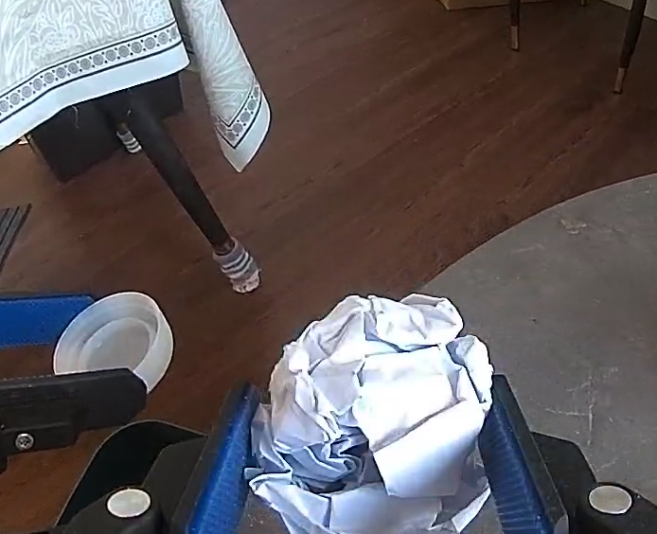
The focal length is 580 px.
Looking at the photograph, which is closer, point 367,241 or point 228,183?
point 367,241

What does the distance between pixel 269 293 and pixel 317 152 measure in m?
0.356

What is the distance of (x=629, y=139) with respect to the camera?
103.9 cm

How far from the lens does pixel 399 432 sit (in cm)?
9.7

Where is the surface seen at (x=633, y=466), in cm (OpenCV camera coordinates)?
(9.6, 6.5, 16.0)

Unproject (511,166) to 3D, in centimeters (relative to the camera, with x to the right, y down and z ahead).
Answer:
(34.1, -18.7, 103.7)

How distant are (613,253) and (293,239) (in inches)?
31.30

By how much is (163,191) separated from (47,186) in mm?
332

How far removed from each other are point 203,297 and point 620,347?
0.809 meters

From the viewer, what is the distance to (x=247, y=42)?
5.072ft

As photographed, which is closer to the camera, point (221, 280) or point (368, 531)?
point (368, 531)

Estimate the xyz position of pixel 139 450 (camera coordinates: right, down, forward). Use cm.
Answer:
(-16.8, 16.2, 47.8)

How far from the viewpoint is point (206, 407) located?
2.615ft

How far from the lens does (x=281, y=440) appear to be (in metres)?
0.099

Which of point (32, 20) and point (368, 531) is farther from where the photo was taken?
point (32, 20)

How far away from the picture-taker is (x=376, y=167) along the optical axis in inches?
42.92

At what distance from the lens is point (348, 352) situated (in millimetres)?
106

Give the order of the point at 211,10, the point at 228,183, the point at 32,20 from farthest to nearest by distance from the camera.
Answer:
the point at 228,183
the point at 211,10
the point at 32,20

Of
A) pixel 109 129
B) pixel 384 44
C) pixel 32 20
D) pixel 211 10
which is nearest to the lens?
pixel 32 20

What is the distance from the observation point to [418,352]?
0.106m

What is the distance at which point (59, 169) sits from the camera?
1194 millimetres

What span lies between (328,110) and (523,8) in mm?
721

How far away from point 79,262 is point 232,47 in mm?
637
